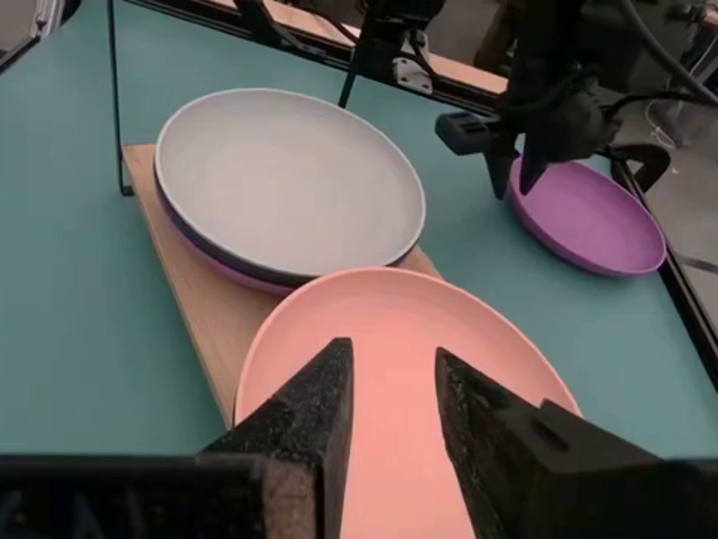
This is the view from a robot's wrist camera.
Measured from the camera, the surface at x=670, y=256 is 56.2 cm away.
Looking at the surface at x=539, y=270 and the surface at x=272, y=98, what sits nearer the lens is the surface at x=272, y=98.
Comparing how far the surface at x=326, y=57 and the surface at x=38, y=59 are from the camera, the farther is the surface at x=326, y=57.
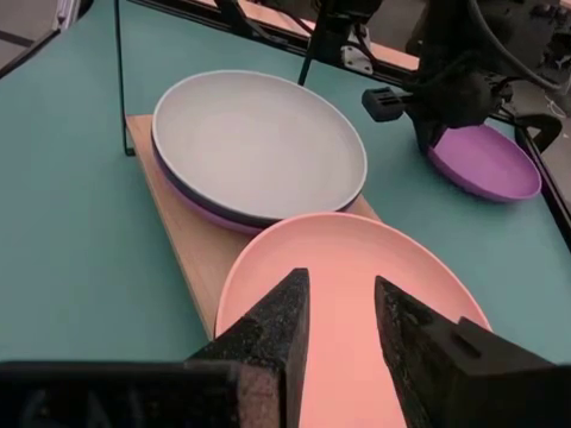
Measured from the camera, the surface at x=405, y=32 is 306.8 cm away.
Looking at the surface at x=133, y=184 and the surface at x=169, y=153, what sits nearer the lens is the surface at x=169, y=153.
Comparing how far the surface at x=444, y=389 and the surface at x=120, y=247 are from the camera, the farther is the surface at x=120, y=247.
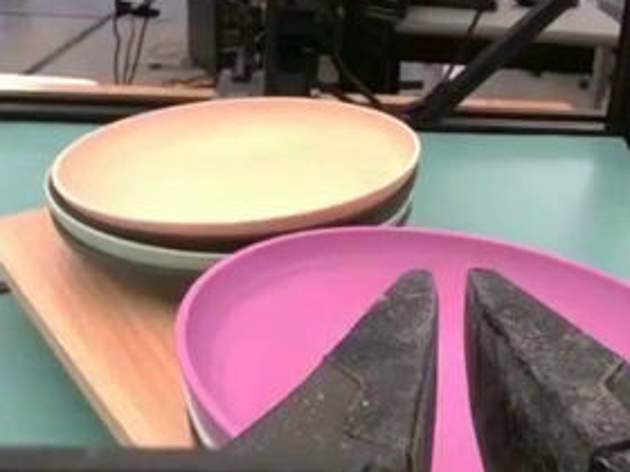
Measured from the camera, the surface at x=525, y=140 is 74.1 cm away.
Looking at the surface at x=338, y=430 and the surface at x=70, y=50, what sits nearer the lens is the surface at x=338, y=430.
Comparing how far the surface at x=613, y=329 and the surface at x=12, y=167 are from the camera, the farther is the surface at x=12, y=167.
